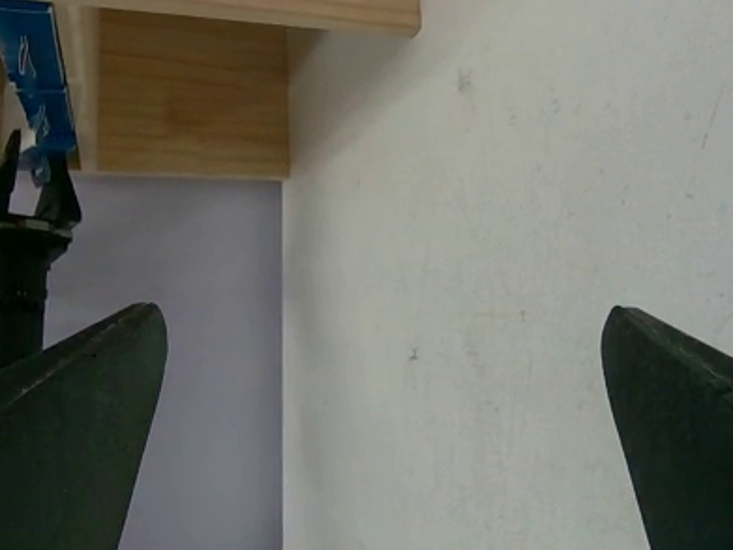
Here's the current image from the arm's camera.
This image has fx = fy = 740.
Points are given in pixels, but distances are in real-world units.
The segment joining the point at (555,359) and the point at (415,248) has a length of 16.5 centimeters.
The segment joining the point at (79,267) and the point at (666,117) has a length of 70.5 centimeters.
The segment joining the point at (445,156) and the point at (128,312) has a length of 30.6 centimeters.
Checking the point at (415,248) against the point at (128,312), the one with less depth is the point at (128,312).
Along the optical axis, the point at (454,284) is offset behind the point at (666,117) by 16.3 centimeters.
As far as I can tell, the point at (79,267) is 81.3 centimeters from the camera.
